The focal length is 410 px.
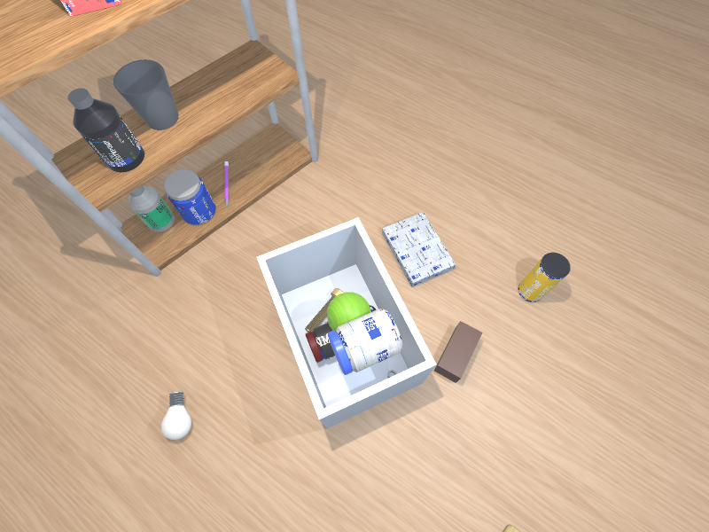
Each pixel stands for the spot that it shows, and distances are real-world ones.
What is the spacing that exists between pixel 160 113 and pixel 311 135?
1.099 feet

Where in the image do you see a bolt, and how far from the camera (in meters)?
(322, 312), 0.844 meters

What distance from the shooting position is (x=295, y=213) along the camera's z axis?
3.215ft

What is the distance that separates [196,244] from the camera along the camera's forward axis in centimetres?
94.5

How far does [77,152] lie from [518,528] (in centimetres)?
101.2

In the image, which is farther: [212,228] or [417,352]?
[212,228]

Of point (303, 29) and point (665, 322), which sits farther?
point (303, 29)

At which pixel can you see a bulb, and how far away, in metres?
(176, 418), 0.740 metres

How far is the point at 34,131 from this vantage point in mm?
1104

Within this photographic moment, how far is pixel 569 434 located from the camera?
0.762 meters

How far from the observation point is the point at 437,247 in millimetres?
905

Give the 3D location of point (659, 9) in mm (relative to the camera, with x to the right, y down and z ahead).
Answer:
(945, -794, 1282)

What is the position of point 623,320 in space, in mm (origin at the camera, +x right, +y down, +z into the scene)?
(555, 112, 854)

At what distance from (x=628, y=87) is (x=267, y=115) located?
99.5cm

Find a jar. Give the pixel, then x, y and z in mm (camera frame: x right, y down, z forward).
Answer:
(365, 341), at (17, 118, 644)

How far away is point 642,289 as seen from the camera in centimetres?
88.3

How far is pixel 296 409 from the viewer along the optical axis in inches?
31.06

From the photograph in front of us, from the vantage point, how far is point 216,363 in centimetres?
82.9

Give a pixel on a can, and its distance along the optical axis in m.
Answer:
[544,277], 0.772 m

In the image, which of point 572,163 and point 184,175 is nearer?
point 184,175

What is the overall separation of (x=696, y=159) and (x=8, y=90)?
1.376 m
